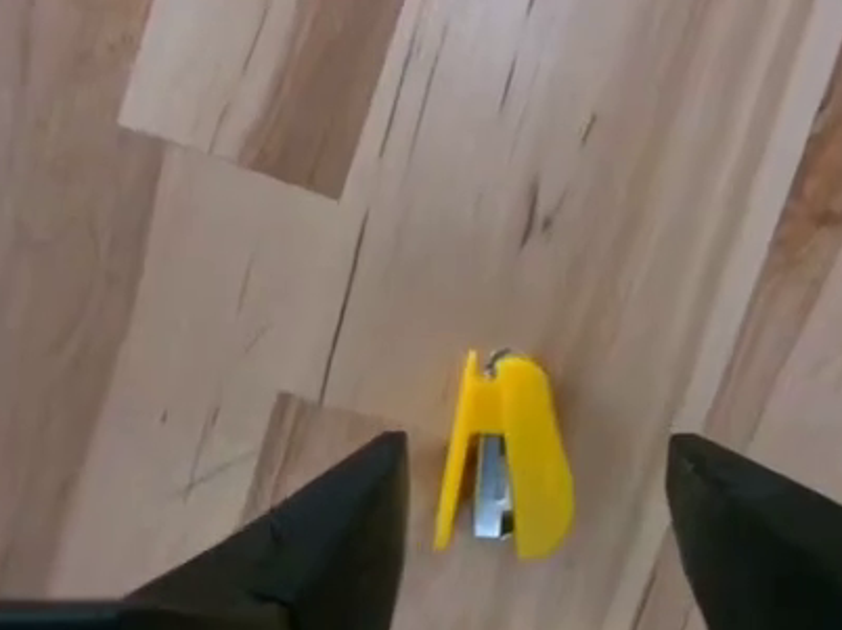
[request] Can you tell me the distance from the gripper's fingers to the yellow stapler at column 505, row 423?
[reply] About 2 centimetres.
